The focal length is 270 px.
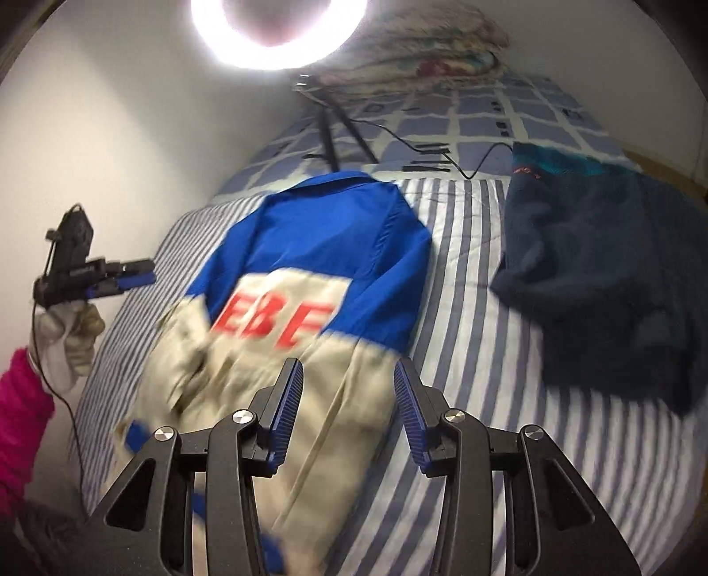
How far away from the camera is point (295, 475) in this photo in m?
0.156

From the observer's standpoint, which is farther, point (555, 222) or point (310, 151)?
point (310, 151)

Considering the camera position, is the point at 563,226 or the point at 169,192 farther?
the point at 169,192

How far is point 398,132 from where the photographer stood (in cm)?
47.3

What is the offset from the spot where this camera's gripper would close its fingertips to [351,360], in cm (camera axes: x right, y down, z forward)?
(0.2, 0.9, 5.8)

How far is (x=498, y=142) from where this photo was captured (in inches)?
13.55

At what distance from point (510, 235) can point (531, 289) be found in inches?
1.71

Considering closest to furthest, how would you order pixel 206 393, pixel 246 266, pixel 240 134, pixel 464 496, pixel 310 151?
pixel 464 496 → pixel 206 393 → pixel 246 266 → pixel 310 151 → pixel 240 134

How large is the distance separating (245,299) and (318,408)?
16.1 cm

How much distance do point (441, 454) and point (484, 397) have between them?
0.441 feet

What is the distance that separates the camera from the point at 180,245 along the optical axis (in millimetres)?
495

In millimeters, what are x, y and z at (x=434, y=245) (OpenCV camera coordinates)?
(90, -51, 266)

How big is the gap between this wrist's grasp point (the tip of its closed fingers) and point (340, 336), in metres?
0.070

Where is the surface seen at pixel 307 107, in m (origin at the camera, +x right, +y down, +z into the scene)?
(-0.165, -0.800, 0.957)

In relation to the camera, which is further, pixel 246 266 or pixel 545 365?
pixel 246 266

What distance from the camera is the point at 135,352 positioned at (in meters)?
0.338

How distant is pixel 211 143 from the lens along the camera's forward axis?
0.643 metres

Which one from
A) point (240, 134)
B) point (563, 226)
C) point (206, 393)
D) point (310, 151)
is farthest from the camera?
point (240, 134)

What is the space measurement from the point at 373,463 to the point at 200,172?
79.8 cm

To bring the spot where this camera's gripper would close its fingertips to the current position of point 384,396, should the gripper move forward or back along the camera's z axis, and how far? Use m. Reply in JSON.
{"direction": "forward", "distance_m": 0.047}

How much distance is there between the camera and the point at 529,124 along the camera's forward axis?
1.192 ft

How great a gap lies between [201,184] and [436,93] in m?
0.730

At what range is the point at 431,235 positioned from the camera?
10.08 inches

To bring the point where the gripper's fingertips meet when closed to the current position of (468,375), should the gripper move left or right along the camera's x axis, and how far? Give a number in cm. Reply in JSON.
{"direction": "right", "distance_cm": 9.2}

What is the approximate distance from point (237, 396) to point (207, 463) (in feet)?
0.488

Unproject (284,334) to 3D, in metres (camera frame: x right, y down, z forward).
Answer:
(-0.055, 0.036, 0.238)

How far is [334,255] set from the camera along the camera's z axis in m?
0.281
